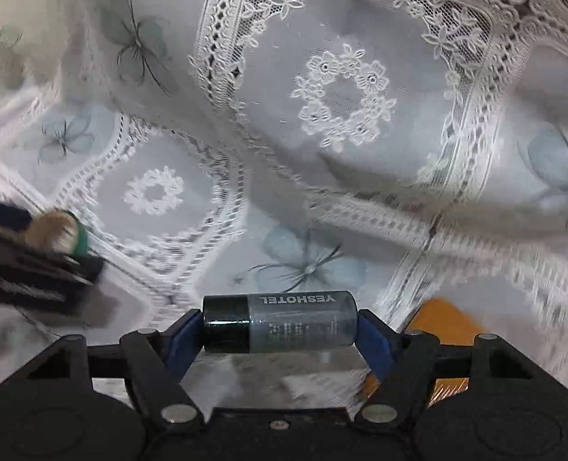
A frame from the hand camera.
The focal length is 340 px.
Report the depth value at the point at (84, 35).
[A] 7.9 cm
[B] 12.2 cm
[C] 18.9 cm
[C] 18.9 cm
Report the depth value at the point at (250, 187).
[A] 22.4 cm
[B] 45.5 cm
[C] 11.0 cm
[A] 22.4 cm
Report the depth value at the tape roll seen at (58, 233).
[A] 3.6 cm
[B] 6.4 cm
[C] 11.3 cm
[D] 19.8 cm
[D] 19.8 cm
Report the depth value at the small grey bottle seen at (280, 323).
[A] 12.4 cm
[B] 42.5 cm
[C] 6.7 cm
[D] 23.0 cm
[A] 12.4 cm
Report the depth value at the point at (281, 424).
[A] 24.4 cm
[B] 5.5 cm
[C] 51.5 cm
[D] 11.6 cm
[B] 5.5 cm
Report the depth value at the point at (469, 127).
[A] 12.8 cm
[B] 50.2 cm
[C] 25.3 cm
[A] 12.8 cm
